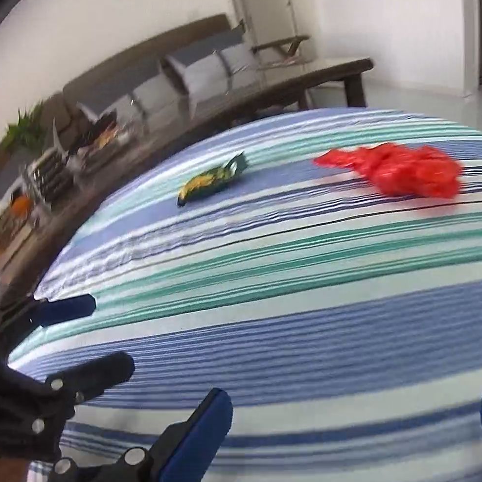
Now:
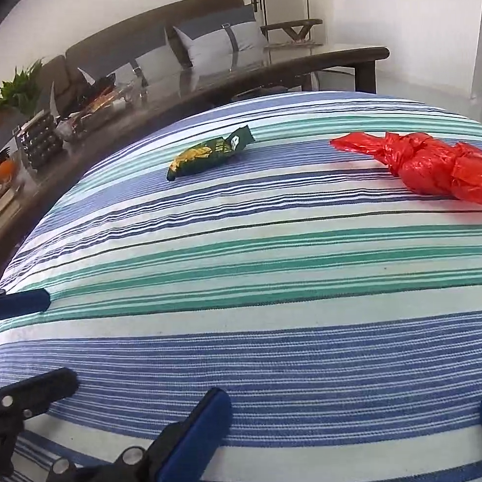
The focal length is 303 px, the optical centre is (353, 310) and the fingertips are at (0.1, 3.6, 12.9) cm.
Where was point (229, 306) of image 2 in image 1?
[236, 303]
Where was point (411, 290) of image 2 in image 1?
[385, 275]
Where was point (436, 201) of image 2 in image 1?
[406, 200]
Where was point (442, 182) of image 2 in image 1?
[408, 183]
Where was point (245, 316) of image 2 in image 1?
[249, 309]
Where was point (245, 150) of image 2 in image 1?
[243, 174]
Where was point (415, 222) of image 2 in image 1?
[388, 220]
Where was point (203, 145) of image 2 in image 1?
[206, 173]
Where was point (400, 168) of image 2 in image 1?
[372, 176]
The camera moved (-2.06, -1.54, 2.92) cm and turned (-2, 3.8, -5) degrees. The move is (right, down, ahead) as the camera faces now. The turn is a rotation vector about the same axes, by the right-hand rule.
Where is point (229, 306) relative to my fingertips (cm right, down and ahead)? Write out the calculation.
In image 1: (236, 303)
Lens distortion: too large to triangulate
Estimated depth ≈ 13.9 cm
Right of the camera ≈ -6.1 cm
Down from the camera ≈ -0.2 cm
From the fingertips = (right, down, depth) − fingertips = (-6.1, -0.2, 13.9) − (0.1, 3.6, 12.9) = (-6.2, -3.8, 1.0) cm
If I closed now, would that point be between the fingertips? no
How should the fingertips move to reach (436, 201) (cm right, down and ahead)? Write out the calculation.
In image 1: (406, 200)
Lens distortion: noticeable, but triangulation still works here
Without the rotation = (406, 200) rotated by (2, -3.8, 5) degrees = (396, 193)
Shift in x = 396 − 436 = -40 px
Pixels from centre = 396 − 353 = 43 px
Depth = (focal length × move right − pixels from centre × move ahead) ÷ shift = (303 × (-2.06) − 43 × 2.92) ÷ (-40) = (-624.18 − 125.56) ÷ (-40) = -749.74 ÷ (-40) = 18.7 cm
Right of the camera ≈ 5.6 cm
Down from the camera ≈ -7.3 cm
From the fingertips = (right, down, depth) − fingertips = (5.6, -7.3, 18.7) − (0.1, 3.6, 12.9) = (5.5, -10.9, 5.8) cm
If I closed now, would that point be between the fingertips? no
